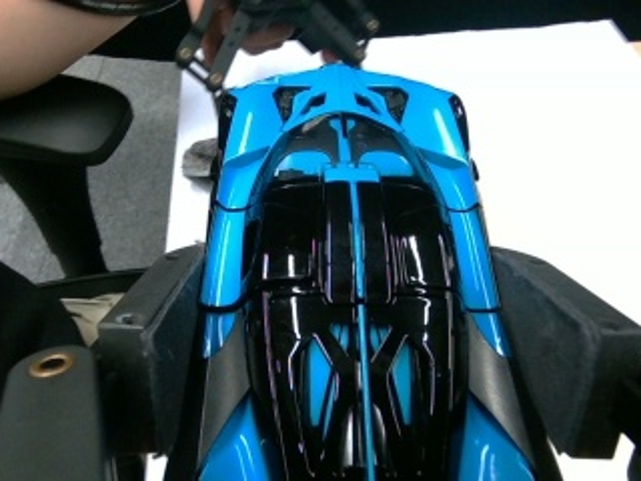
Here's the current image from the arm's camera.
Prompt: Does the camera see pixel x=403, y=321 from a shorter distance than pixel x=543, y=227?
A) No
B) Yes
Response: B)

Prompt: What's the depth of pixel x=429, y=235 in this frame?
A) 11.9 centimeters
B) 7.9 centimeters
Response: B)

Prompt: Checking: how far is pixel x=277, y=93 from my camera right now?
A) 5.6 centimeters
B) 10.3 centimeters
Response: B)

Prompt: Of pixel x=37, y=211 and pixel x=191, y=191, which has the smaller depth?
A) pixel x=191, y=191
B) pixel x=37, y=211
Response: A)

